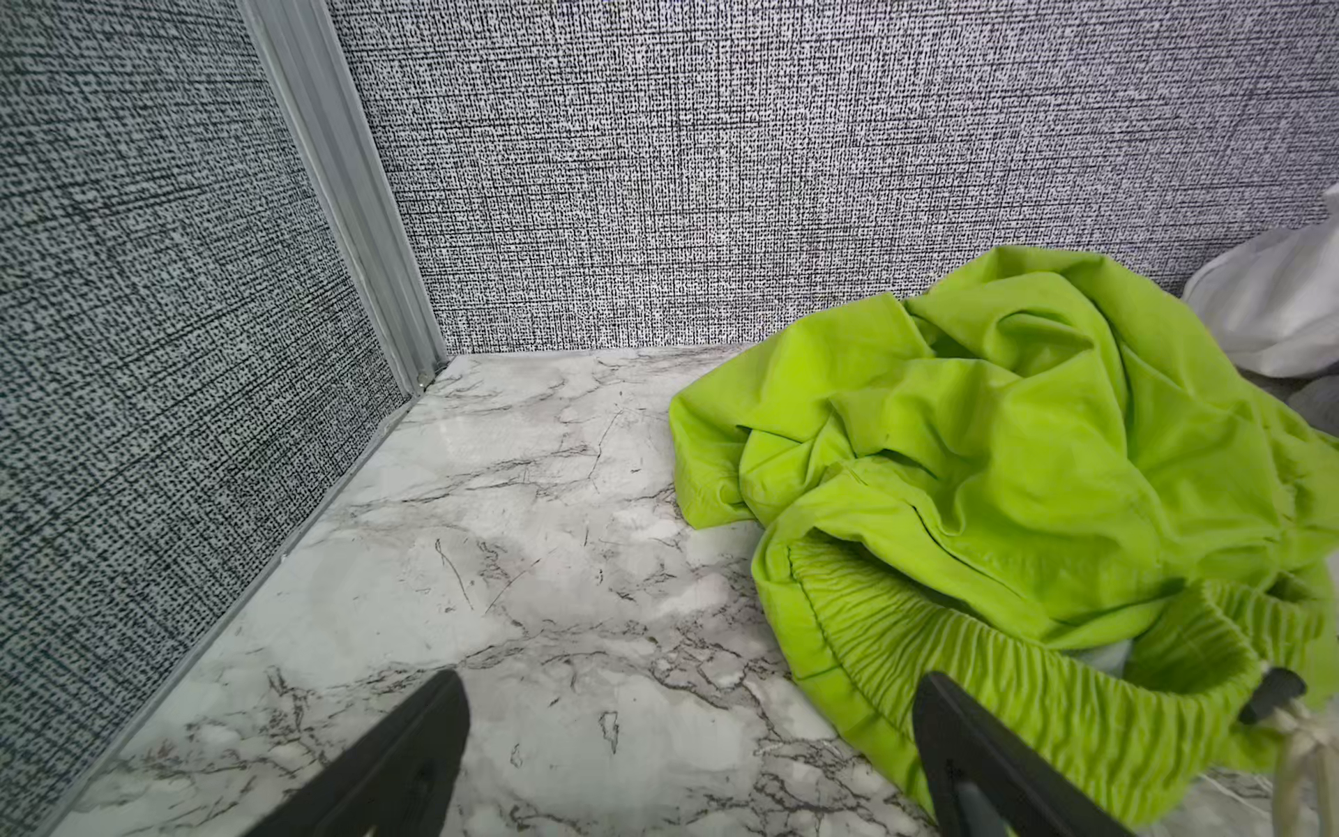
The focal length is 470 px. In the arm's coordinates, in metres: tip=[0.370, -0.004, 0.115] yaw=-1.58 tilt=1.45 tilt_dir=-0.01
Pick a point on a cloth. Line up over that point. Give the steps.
Cloth: at (1015, 472)
Going straight down, the gripper lands: below the image
Error right in the image ≈ 0.137 m
Error up in the image ≈ 0.099 m
Image right, in the arm's axes = (cos(yaw), sin(yaw)) = (cos(-1.58), sin(-1.58)) = (-0.009, -1.000)
Image up, in the arm's axes = (-sin(yaw), cos(yaw)) = (1.000, -0.009)
Move = error right · image right + error up · image up = 0.137 · (-0.009, -1.000) + 0.099 · (1.000, -0.009) = (0.098, -0.138) m
Goal = tip + move = (0.370, -0.004) + (0.098, -0.138) = (0.468, -0.142) m
Distance to move = √(0.098² + (-0.138)²) = 0.169 m
Already lined up (within 0.02 m)? 0.169 ≥ 0.02, so no
